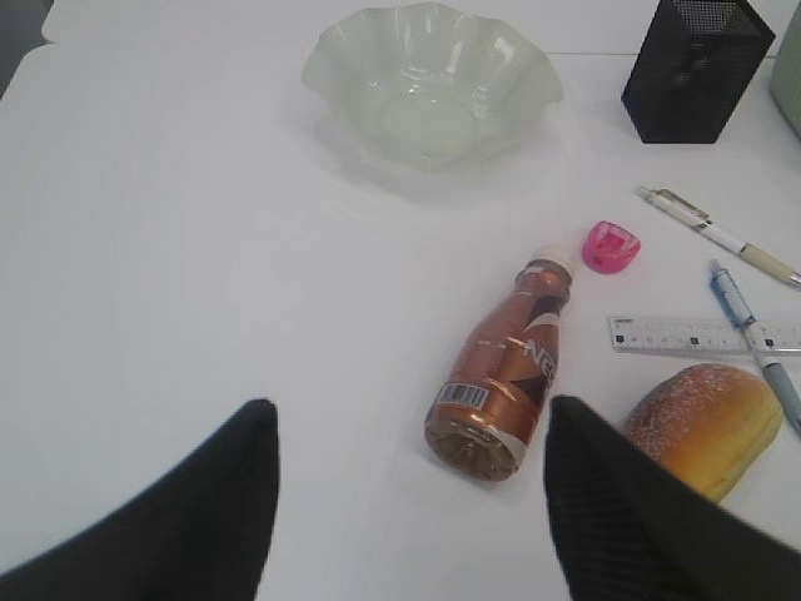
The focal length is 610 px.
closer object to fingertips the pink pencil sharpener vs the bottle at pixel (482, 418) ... bottle
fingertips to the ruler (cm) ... 35.0
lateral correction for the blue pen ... right
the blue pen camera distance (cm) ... 45.7
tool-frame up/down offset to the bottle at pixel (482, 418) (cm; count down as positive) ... 11.0
